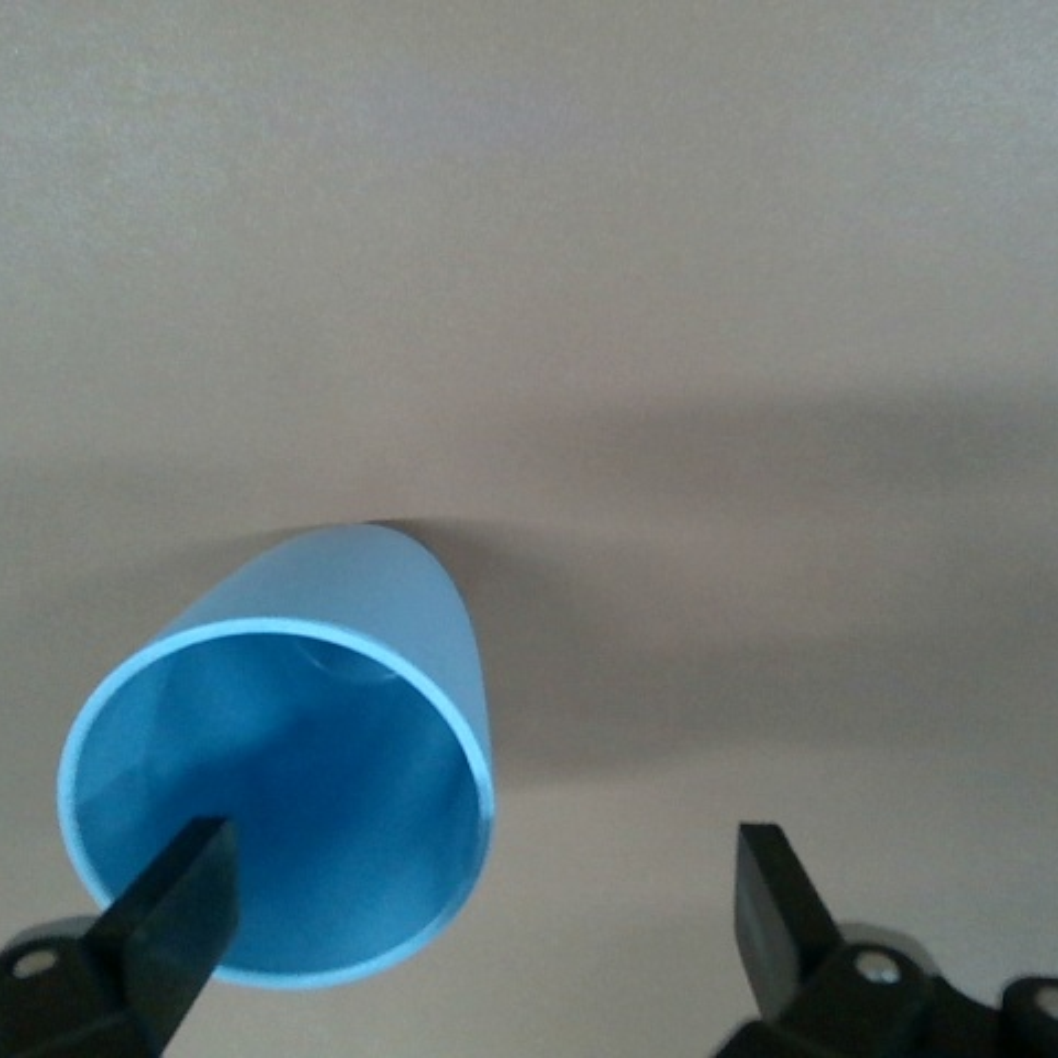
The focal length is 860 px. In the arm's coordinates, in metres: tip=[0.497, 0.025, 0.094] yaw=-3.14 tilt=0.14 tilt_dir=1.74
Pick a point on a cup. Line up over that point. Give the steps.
Cup: at (307, 706)
Spot straight below the gripper: (493, 842)
Error right in the picture ≈ -0.056 m
Error up in the picture ≈ -0.009 m (measured parallel to the ground, though from here the point appears above the landing spot)
Picture right, in the arm's axes = (cos(yaw), sin(yaw)) = (cos(-3.14), sin(-3.14)) = (-1.000, -0.002)
Picture up, in the arm's axes = (-sin(yaw), cos(yaw)) = (0.002, -1.000)
Move = error right × picture right + error up × picture up = -0.056 × (-1.000, -0.002) + (-0.009) × (0.002, -1.000) = (0.056, 0.009) m
New position = tip + move = (0.497, 0.025) + (0.056, 0.009) = (0.553, 0.034) m
Distance to move = √(0.056² + 0.009²) = 0.057 m
Lined up before moving (within 0.02 m)? 0.057 ≥ 0.02, so no
